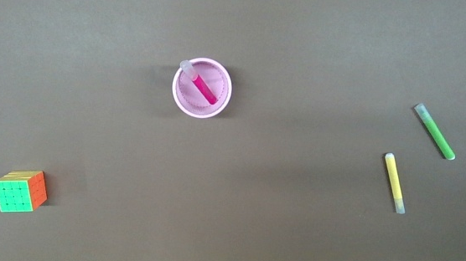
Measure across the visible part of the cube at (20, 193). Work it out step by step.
True size ≈ 7.4 cm
Edge pixels: (18, 172), (22, 211)
Apparent size = √((22 − 18)² + (211 − 172)²) = 39 px
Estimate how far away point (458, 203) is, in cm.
65.6
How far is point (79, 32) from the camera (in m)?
0.554
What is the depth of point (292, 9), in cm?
55.1
